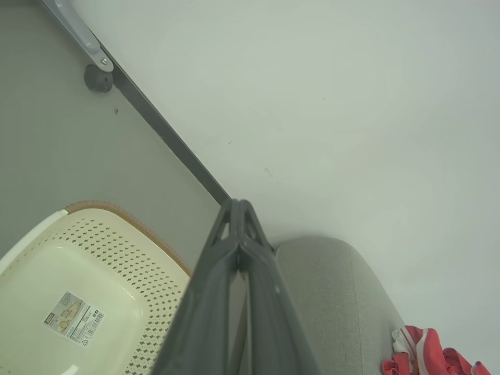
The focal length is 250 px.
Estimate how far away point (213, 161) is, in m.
0.721
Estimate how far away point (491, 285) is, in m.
0.752
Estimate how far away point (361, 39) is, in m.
0.470
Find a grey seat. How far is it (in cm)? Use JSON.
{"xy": [348, 313], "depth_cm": 56.3}
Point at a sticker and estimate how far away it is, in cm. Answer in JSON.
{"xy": [74, 319], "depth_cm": 41.2}
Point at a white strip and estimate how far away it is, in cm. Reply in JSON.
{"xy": [44, 225], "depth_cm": 28.0}
